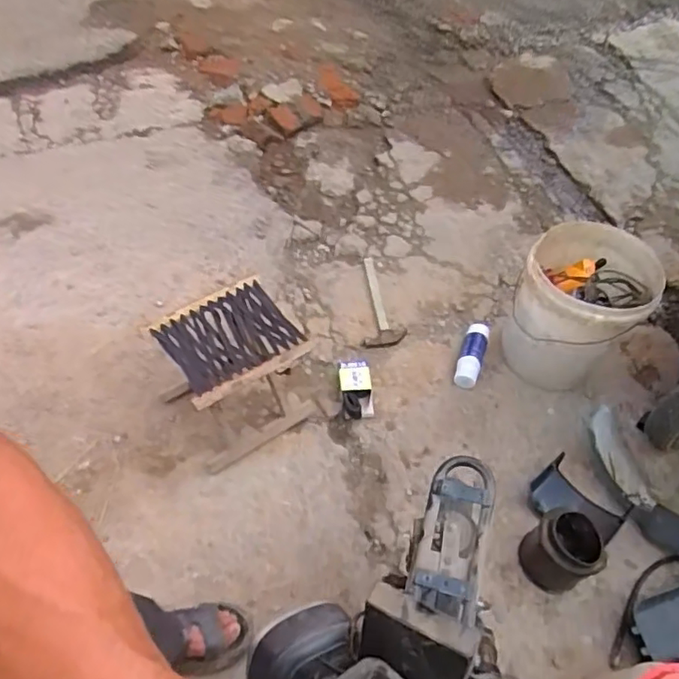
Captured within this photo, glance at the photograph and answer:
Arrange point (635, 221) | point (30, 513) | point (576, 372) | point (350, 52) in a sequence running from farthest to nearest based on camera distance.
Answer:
point (350, 52), point (635, 221), point (576, 372), point (30, 513)

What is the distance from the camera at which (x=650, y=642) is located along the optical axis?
1235mm

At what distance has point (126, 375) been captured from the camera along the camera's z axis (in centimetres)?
153.8

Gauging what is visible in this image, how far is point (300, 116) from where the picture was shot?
2.316 m

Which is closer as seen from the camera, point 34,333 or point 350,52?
point 34,333

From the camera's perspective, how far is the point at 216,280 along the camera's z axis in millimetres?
1735

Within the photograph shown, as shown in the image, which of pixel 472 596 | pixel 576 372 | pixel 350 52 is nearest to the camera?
pixel 472 596

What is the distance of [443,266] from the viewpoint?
6.118 ft

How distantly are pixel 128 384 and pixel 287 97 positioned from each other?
141.6 centimetres

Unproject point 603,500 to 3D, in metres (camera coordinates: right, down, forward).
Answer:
(0.616, 0.376, 1.406)

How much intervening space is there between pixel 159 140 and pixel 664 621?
2206mm

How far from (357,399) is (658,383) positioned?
2.825 ft

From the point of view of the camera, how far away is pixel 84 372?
158.8 cm

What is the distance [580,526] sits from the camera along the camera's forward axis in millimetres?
1241

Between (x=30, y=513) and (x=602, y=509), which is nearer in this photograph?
(x=30, y=513)

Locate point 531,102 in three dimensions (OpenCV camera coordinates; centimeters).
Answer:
(81.6, -100.8, 256.1)

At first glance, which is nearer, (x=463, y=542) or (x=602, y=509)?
(x=463, y=542)

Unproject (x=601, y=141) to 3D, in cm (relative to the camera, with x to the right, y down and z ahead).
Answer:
(108.4, -81.9, 249.3)

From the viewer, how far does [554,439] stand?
1486 millimetres

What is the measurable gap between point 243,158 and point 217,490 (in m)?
1.289

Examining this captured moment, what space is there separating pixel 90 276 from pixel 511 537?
1.405m

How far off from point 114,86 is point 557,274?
206.3 cm

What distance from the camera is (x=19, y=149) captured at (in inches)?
89.18
